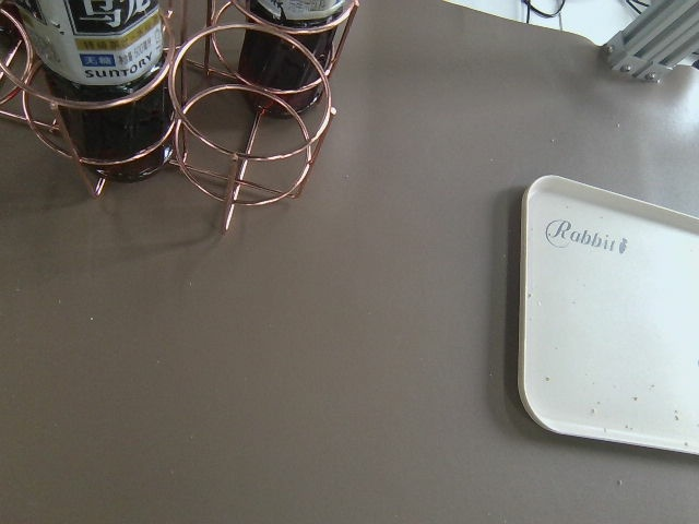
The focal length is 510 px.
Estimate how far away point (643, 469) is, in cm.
40.7
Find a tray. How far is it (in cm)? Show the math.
Position in the image: (609, 299)
Endpoints: (608, 440), (613, 194)
Size in the image = sqrt((613 - 608)^2 + (440 - 194)^2) = 246 px
Real size: about 22.1 cm
Distance = focal length * real size / size in the image = 510 * 22.1 / 246 = 45.8 cm
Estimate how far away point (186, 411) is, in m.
0.325
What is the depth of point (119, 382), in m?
0.319
